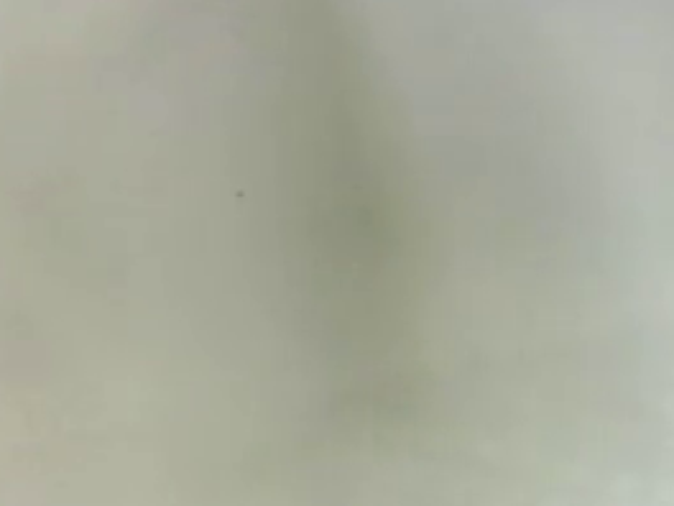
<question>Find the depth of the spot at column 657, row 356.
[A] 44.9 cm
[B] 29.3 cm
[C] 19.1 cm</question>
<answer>B</answer>
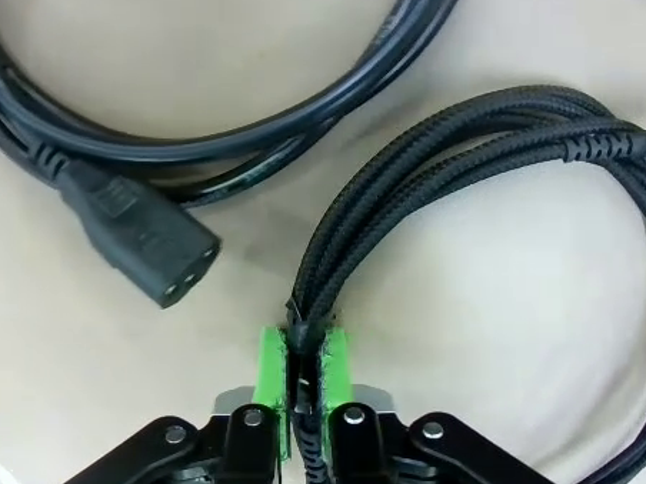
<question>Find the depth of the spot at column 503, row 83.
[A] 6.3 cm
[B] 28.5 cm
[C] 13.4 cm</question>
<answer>C</answer>
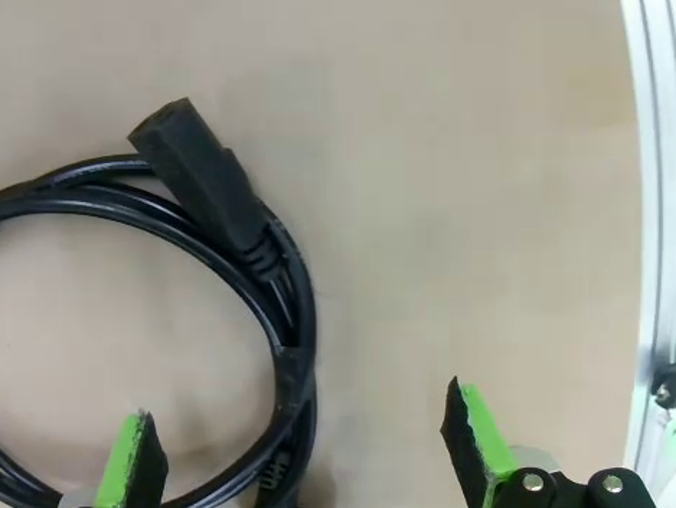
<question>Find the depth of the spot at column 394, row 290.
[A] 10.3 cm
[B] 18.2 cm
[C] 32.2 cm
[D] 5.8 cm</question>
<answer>B</answer>
